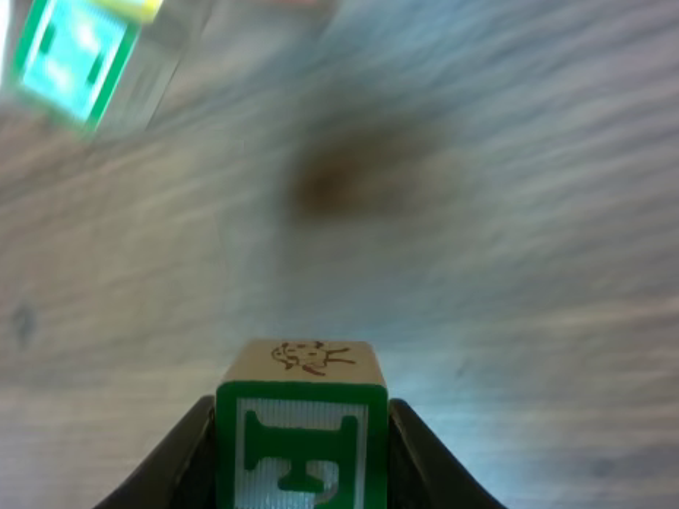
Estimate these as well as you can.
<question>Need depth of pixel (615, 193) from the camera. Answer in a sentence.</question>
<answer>The distance from the camera to pixel (615, 193) is 14.7 cm.</answer>
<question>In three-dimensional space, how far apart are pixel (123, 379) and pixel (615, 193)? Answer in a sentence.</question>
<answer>Going straight from pixel (123, 379) to pixel (615, 193) covers 18.5 cm.</answer>
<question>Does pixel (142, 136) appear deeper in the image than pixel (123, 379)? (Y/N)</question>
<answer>N.</answer>
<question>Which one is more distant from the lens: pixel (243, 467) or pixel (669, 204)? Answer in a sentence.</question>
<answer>Between pixel (669, 204) and pixel (243, 467), the one that lies farther from the camera is pixel (669, 204).</answer>
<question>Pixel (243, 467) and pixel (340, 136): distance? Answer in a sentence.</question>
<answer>The 3D distance between pixel (243, 467) and pixel (340, 136) comes to 10.2 cm.</answer>
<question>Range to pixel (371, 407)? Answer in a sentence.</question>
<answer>Pixel (371, 407) is at a depth of 8.2 cm.</answer>
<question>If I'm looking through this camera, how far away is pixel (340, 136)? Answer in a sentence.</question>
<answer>From the look of it, pixel (340, 136) is 14.9 cm from the camera.</answer>
